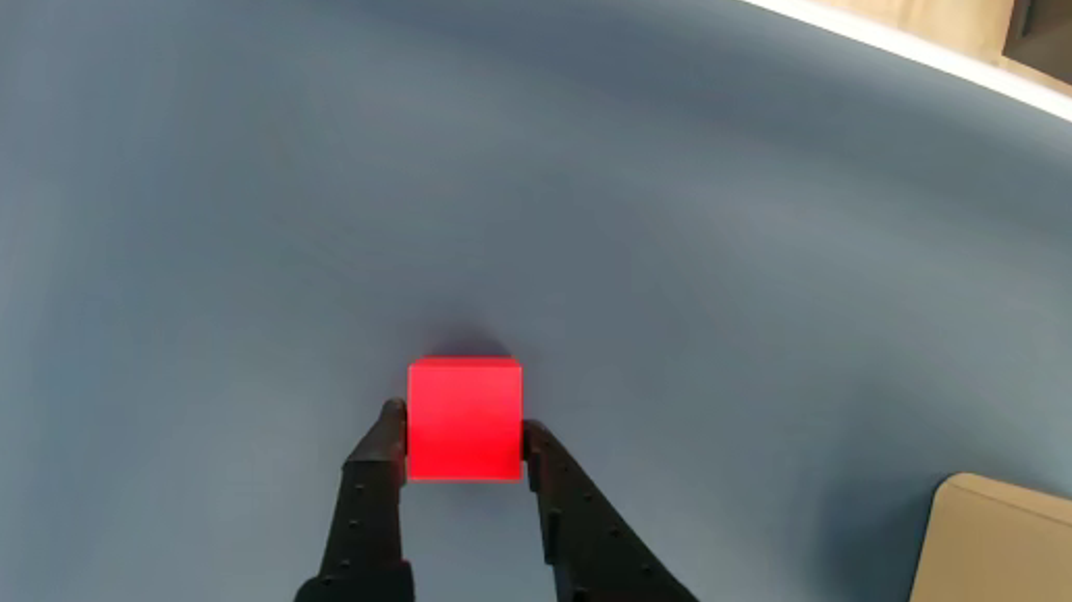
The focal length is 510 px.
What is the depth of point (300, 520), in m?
0.161
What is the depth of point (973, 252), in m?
0.164
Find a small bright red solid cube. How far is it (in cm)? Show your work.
Position in the image: (462, 414)
Opposite edges: (464, 356), (464, 480)
Size in the image = 480 - 356 = 124 px
Physical size ≈ 3.4 cm
Distance = focal length * physical size / size in the image = 510 * 3.4 / 124 = 14.0 cm
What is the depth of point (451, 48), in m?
0.166
